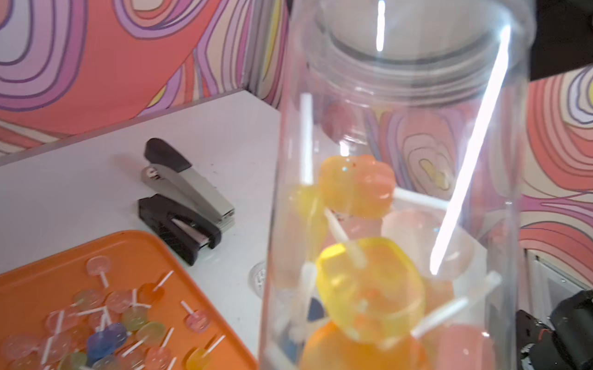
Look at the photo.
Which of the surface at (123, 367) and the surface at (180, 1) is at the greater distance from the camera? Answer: I'd go with the surface at (180, 1).
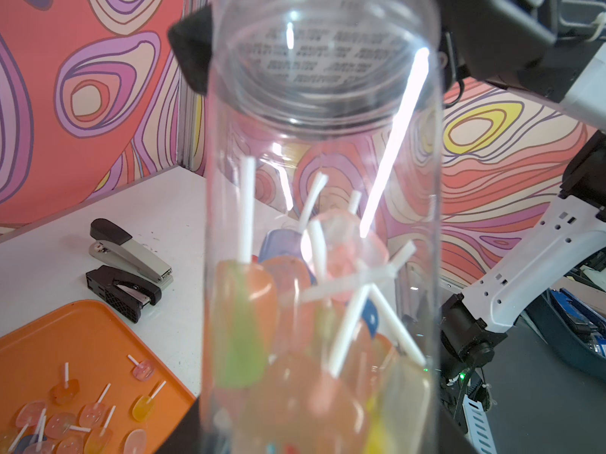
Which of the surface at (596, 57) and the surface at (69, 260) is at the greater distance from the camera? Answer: I'd go with the surface at (69, 260).
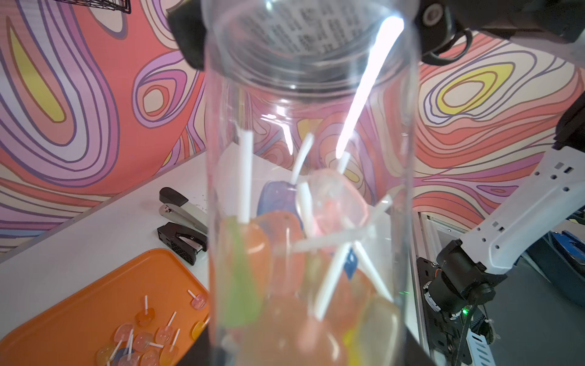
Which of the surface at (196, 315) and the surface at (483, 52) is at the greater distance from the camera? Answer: I'd go with the surface at (483, 52).
